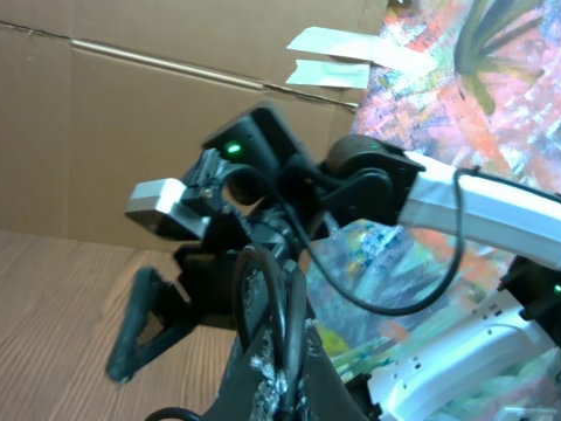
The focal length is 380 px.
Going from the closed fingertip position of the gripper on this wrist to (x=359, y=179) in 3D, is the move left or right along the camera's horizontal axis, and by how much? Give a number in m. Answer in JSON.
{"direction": "right", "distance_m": 0.060}

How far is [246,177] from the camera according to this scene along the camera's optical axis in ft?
1.008

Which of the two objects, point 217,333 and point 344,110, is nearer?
point 217,333

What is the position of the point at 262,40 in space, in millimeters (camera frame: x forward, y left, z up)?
(773, 36, 346)

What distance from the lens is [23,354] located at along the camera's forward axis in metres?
0.591

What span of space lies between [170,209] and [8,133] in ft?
2.520

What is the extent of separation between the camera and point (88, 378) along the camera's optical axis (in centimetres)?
57.9

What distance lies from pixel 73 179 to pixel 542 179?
1168 mm

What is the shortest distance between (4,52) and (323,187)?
757 millimetres

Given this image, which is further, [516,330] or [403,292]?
[403,292]

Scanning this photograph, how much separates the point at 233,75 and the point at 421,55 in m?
0.417

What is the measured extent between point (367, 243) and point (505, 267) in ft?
1.455

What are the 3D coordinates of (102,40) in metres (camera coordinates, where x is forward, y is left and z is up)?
(0.743, 0.345, 0.329)

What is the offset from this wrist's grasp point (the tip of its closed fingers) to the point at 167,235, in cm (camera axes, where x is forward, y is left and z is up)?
(16.2, 7.8, 1.7)

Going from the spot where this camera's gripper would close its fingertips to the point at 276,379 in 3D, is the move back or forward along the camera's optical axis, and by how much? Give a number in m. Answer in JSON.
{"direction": "back", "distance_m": 0.026}

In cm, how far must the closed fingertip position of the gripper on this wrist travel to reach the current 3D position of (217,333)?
67.5

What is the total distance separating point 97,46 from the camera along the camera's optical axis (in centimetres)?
74.6

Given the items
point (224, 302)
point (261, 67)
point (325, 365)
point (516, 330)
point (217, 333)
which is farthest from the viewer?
point (261, 67)

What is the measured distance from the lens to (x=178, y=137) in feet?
2.734

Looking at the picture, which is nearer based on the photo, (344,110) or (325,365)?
(325,365)

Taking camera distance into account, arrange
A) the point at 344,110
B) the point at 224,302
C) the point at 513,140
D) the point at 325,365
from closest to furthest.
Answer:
the point at 325,365 < the point at 224,302 < the point at 344,110 < the point at 513,140

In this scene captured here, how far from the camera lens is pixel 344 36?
78.7cm

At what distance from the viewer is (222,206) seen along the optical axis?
0.248 m

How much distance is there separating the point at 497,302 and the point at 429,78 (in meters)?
0.615

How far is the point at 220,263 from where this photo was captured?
0.879 feet

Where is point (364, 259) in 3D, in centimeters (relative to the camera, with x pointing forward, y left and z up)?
(103.8, -23.0, -13.3)

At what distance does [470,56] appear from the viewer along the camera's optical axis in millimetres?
841
